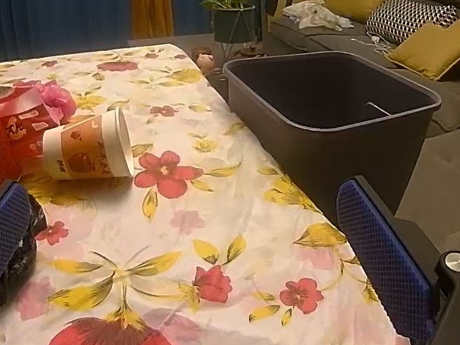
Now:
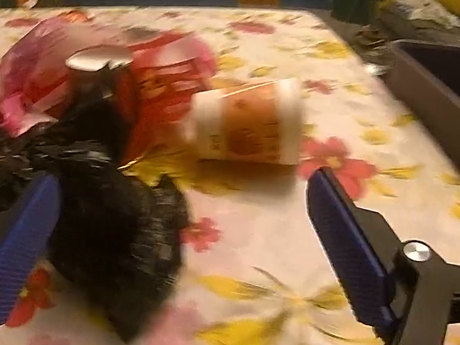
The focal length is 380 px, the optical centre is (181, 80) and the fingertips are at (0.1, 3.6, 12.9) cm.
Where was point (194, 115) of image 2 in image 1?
[44, 148]
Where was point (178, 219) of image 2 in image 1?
[37, 224]
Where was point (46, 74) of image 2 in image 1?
out of view
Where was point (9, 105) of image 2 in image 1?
out of view
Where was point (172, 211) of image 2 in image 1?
[32, 219]
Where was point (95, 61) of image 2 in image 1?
out of view
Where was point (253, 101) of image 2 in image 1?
[83, 131]
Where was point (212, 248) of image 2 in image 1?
[61, 241]
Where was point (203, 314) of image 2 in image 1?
[53, 285]
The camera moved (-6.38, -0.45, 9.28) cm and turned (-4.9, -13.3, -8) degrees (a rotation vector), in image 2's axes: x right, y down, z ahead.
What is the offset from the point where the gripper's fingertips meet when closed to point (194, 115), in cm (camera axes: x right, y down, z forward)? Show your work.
In image 1: (44, 148)
Lens distortion: too large to triangulate
Estimated depth ~ 27.3 cm
Right of the camera = (x - centre x) * depth / focal length = (194 - 181) * 27.3 / 380 = 0.9 cm
Down from the camera = (y - centre y) * depth / focal length = (115 - 80) * 27.3 / 380 = 2.5 cm
From the fingertips = (right, down, depth) - fingertips = (0.9, 2.5, 27.3) - (0.1, 3.6, 12.9) = (0.8, -1.1, 14.4) cm
Would the fingertips close on that exact spot? no
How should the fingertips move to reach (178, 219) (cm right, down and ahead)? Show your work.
In image 1: (37, 224)
Lens distortion: too large to triangulate
Estimated depth ~ 21.7 cm
Right of the camera ~ -0.1 cm
Down from the camera ~ 8.4 cm
From the fingertips = (right, down, depth) - fingertips = (-0.1, 8.4, 21.7) - (0.1, 3.6, 12.9) = (-0.2, 4.8, 8.8) cm
Would the fingertips close on that exact spot? no
